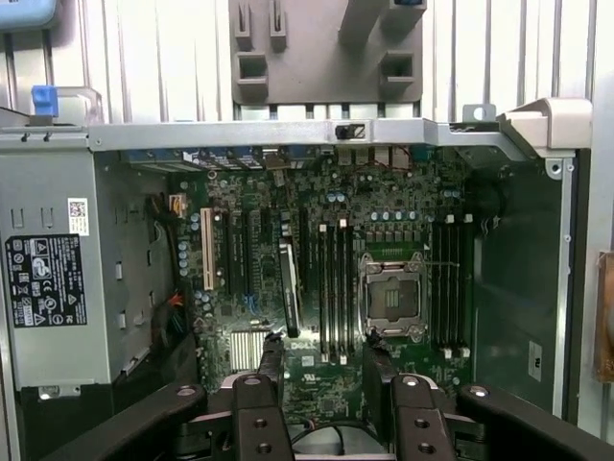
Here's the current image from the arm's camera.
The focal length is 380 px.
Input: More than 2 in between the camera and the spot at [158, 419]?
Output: Yes
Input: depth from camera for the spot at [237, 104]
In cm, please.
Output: 41.2 cm
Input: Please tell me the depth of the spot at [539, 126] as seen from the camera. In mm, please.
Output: 260 mm
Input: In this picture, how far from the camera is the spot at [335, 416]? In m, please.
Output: 0.429 m
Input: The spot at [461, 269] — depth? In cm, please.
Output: 41.7 cm
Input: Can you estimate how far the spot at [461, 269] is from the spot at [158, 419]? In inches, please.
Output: 15.4 in
